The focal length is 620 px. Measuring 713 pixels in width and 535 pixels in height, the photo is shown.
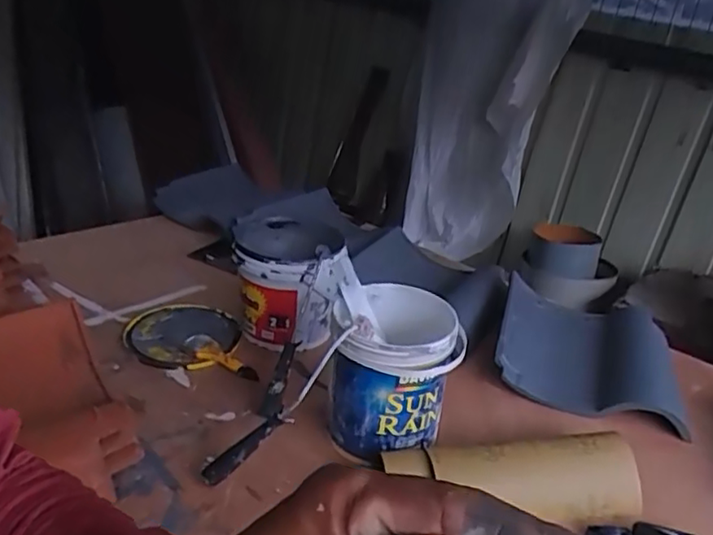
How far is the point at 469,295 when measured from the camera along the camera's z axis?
1263 millimetres

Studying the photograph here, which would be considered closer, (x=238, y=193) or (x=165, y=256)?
(x=165, y=256)

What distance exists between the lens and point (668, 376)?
40.93 inches

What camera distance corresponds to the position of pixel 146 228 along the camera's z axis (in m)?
1.48

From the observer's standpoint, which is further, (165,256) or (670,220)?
(670,220)

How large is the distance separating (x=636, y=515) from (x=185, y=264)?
0.97 m

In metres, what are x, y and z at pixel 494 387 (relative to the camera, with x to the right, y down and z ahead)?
(0.228, 0.198, 1.017)

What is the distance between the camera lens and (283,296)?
3.307 feet

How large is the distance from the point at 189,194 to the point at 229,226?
7.09 inches

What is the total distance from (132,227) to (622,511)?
46.97 inches

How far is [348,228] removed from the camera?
57.82 inches

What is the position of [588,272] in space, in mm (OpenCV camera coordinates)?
(681, 16, 1813)

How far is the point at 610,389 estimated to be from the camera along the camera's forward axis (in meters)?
0.97

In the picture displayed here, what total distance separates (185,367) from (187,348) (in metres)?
0.04

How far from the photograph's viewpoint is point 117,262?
140.7cm

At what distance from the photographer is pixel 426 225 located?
2.25 metres

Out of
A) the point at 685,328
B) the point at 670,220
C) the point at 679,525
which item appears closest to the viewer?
the point at 679,525

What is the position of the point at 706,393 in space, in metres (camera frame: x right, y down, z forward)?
(0.586, 0.212, 1.032)

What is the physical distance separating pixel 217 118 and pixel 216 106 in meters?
0.07

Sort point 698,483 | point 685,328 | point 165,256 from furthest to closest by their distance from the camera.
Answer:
point 685,328 → point 165,256 → point 698,483

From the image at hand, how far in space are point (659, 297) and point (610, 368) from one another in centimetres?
79.8

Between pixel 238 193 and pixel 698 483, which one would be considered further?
pixel 238 193

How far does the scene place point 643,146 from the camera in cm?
190.9
